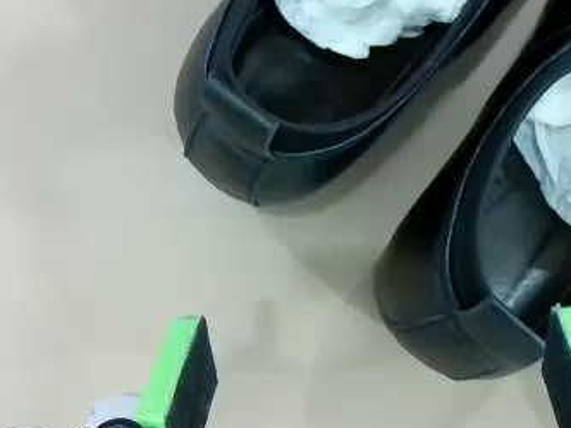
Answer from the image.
Which of pixel (523,105) and pixel (339,220) is the camera farther from?
(A) pixel (339,220)
(B) pixel (523,105)
A
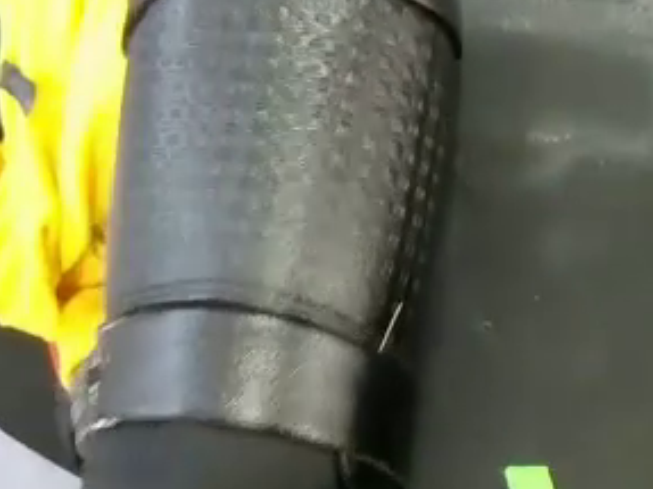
Which of pixel (526,453) and pixel (80,312) is the camera farther from?
(A) pixel (526,453)
(B) pixel (80,312)
B
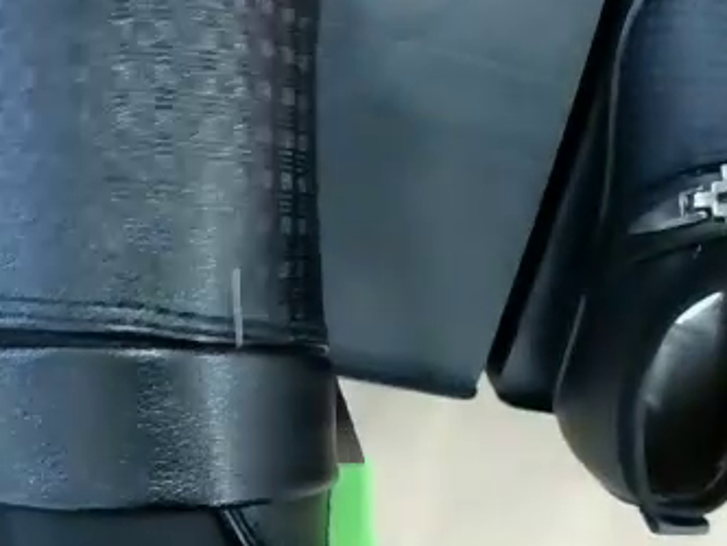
Which of pixel (472,429) and pixel (439,250) is the camera farther from?
(A) pixel (472,429)
(B) pixel (439,250)
A
